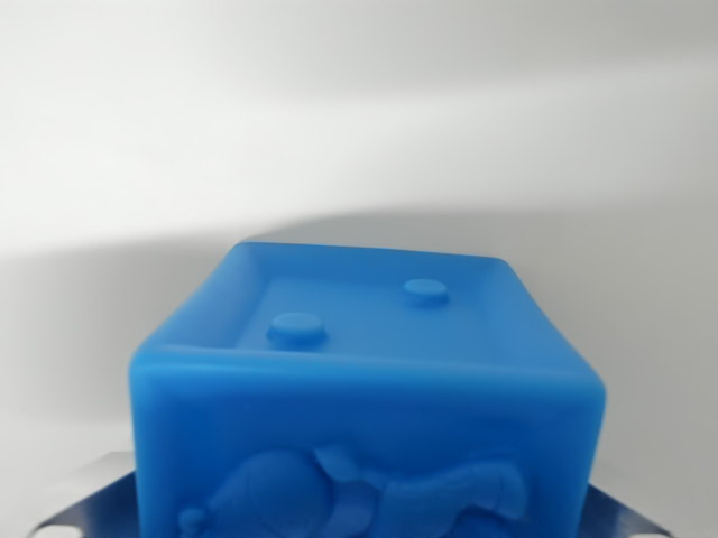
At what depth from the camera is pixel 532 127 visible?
10.5 centimetres

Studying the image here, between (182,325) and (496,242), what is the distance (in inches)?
2.47

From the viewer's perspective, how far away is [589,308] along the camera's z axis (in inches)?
4.53

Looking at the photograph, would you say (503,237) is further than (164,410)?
Yes

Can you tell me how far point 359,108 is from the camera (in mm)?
104

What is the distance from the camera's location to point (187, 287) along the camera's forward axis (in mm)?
114

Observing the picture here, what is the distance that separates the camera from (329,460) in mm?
69

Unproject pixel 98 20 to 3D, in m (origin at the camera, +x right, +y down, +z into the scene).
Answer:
(-0.047, -0.044, 0.100)

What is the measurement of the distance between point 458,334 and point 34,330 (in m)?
0.089

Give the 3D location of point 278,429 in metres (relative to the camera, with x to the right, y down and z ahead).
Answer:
(-0.011, 0.019, 0.068)

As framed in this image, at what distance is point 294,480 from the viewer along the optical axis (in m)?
0.070

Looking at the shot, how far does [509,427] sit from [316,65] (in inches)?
2.74

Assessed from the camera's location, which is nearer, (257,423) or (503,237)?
(257,423)

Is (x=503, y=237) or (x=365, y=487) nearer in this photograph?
(x=365, y=487)

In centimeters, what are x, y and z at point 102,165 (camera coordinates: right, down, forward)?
(-5.0, -2.0, 10.7)

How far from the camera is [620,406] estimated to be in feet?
0.399

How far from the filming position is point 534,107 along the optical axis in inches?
4.08

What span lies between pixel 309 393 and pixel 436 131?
2.31 inches

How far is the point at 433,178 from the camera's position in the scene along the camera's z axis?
0.107 meters

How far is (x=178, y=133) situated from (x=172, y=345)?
5.1 centimetres
